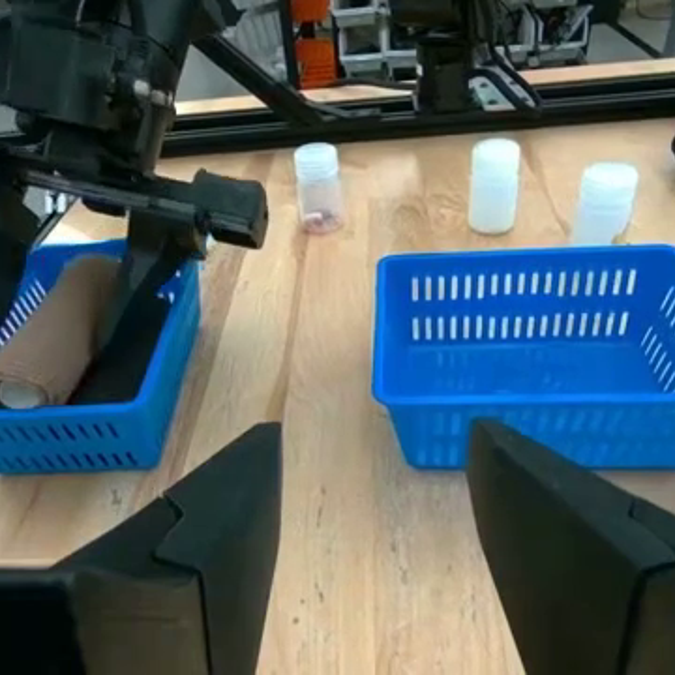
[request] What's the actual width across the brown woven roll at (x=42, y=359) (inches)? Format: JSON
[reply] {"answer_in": 1.4}
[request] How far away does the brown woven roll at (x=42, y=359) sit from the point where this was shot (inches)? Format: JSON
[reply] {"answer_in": 10.7}
